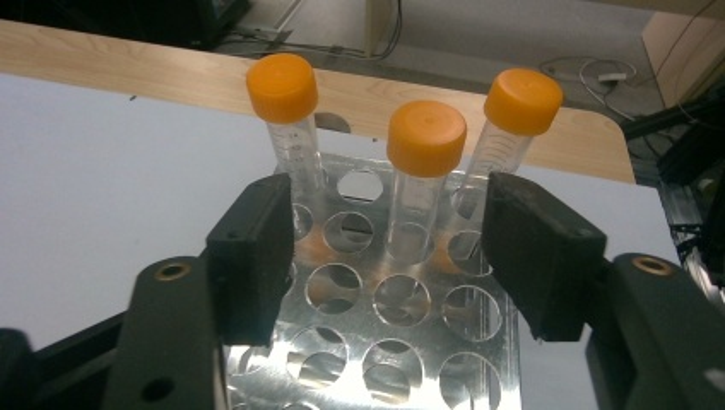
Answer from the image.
point <194, 330> or point <707, 41> in front = point <194, 330>
point <257, 294> or point <606, 219> in front = point <257, 294>
point <664, 17> or point <24, 219> in front = point <24, 219>
